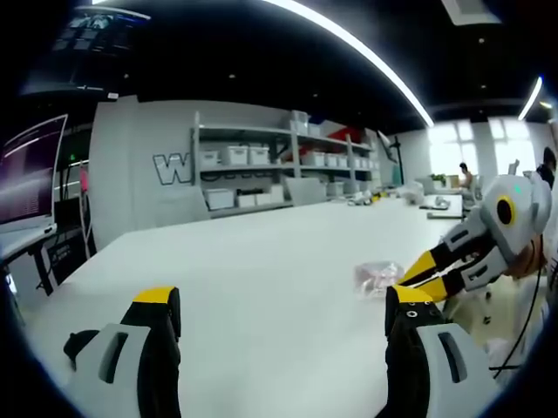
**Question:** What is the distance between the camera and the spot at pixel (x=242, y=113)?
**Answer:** That's 261.9 centimeters.

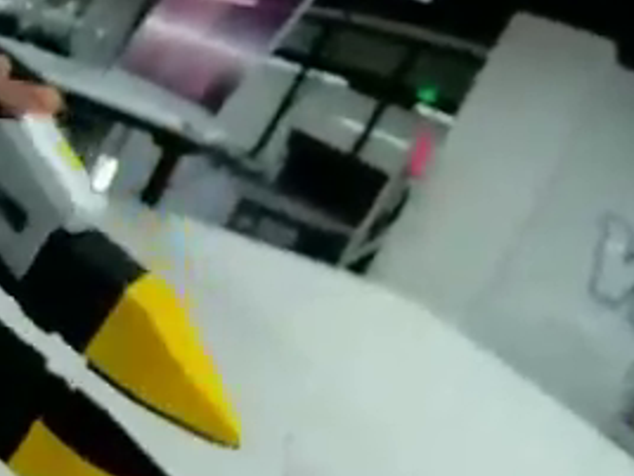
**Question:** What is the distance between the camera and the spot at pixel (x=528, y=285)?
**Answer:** That's 213.4 centimeters.

